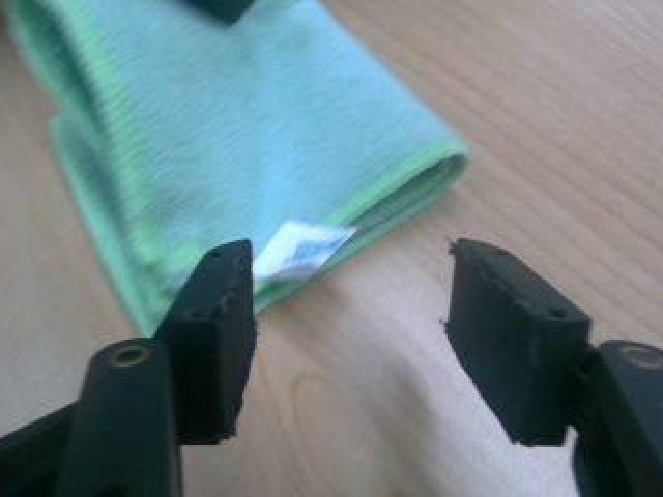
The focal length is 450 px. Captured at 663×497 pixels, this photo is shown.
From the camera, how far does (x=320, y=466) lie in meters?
0.129

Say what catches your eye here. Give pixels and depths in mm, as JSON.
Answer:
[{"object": "white tag", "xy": [301, 249], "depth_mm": 120}]

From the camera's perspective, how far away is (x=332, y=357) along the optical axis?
5.66 inches

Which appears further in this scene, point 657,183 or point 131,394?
point 657,183

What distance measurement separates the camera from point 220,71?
16.7 cm

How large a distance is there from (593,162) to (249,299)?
0.148m

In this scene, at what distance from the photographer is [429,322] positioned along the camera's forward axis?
148 millimetres

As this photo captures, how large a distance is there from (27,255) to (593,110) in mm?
230

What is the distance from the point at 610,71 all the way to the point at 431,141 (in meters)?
0.115

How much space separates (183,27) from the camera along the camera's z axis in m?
0.165

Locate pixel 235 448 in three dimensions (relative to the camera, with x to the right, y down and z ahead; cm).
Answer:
(-2.9, 5.9, 13.2)

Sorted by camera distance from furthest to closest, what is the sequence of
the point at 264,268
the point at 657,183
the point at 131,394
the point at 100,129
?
the point at 657,183 > the point at 100,129 > the point at 264,268 > the point at 131,394

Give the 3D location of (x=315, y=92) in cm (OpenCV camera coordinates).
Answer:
(-0.6, -5.9, 17.0)

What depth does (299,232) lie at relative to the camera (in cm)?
11.9

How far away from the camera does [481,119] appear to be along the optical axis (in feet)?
0.614

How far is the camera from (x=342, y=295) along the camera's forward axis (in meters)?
0.153

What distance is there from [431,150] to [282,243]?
0.172ft

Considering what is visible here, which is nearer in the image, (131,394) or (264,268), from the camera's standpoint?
(131,394)
